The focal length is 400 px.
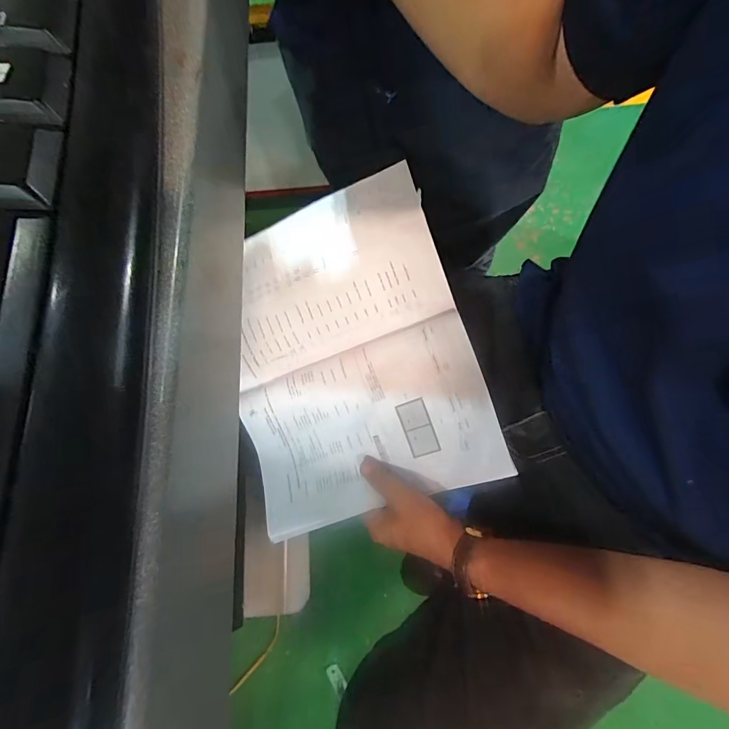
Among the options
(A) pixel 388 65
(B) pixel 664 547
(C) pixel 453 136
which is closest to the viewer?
(B) pixel 664 547

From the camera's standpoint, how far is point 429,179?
1.784ft

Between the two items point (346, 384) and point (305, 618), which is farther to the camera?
point (305, 618)

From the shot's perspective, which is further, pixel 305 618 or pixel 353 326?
pixel 305 618

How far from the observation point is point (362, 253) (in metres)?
0.450

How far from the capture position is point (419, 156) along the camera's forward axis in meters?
0.516

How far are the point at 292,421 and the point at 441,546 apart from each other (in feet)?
0.735

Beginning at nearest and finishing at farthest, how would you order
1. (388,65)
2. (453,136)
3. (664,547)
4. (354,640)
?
(664,547) → (388,65) → (453,136) → (354,640)

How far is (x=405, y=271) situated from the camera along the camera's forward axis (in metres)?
0.446

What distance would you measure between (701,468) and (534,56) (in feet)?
1.009

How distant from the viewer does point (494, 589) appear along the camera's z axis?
378mm

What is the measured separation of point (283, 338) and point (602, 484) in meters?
0.368

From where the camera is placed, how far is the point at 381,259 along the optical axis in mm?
448

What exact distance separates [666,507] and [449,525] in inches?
7.32

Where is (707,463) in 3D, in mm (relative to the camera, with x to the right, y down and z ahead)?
(233, 68, 274)

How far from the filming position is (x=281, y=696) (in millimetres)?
957

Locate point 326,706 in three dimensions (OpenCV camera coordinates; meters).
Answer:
(-0.089, 0.798, 0.924)

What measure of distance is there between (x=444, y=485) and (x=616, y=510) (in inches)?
6.48

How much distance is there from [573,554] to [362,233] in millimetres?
382

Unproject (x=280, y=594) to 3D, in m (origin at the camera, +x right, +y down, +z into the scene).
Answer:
(-0.187, 0.507, 0.876)

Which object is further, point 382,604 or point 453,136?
point 382,604

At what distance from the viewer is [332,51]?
0.471m

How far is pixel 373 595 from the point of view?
3.443ft
